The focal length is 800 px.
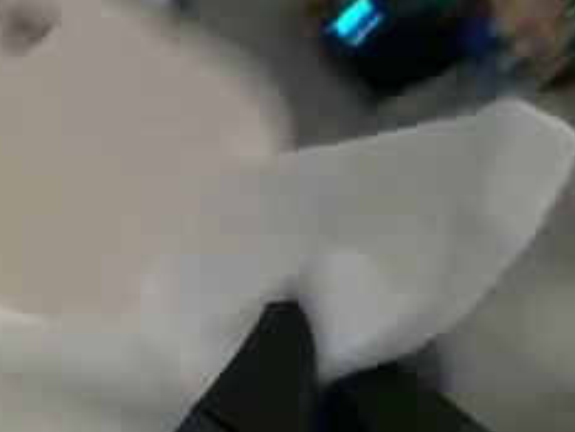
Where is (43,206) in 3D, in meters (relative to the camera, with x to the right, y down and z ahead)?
(-0.135, -0.005, 0.434)

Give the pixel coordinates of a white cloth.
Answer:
[391,238]

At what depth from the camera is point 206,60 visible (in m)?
0.376

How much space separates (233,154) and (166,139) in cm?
3.4

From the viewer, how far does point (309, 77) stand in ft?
10.058

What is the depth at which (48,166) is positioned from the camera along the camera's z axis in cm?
41.2

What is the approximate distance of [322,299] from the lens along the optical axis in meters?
0.111

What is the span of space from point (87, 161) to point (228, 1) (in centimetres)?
250.3

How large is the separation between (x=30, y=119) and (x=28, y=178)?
0.043m

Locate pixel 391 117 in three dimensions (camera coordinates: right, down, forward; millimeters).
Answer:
(415, -404, 3367)

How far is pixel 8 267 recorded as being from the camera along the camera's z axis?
46.8 cm

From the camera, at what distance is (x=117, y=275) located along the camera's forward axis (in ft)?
1.415

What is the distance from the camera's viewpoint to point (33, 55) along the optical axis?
0.358 metres

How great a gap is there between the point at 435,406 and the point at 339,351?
0.016 m

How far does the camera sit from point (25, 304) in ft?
1.527
